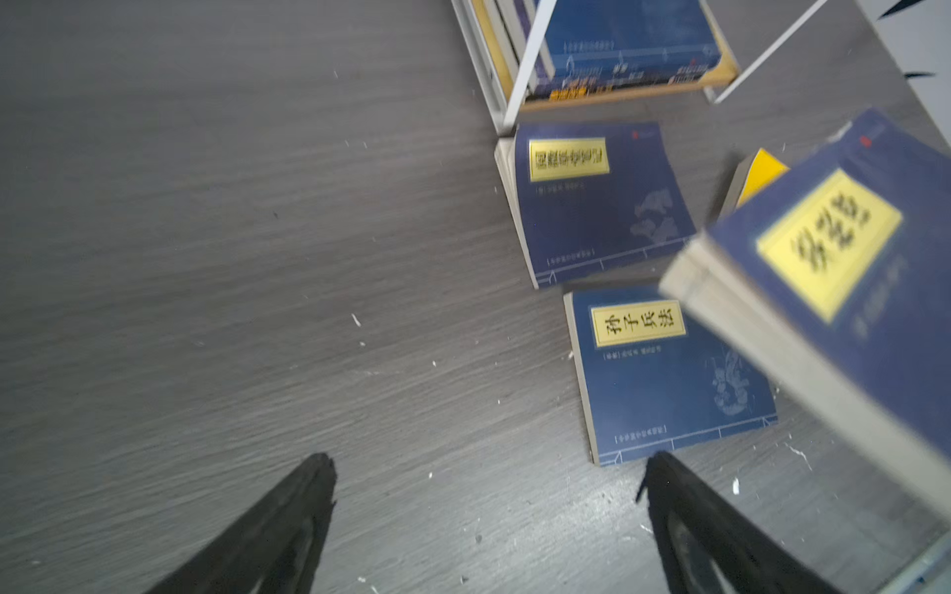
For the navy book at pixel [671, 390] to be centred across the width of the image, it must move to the left.
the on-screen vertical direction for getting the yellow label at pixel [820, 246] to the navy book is down
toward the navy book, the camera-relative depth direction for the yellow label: farther
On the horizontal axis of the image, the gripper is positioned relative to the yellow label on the left.
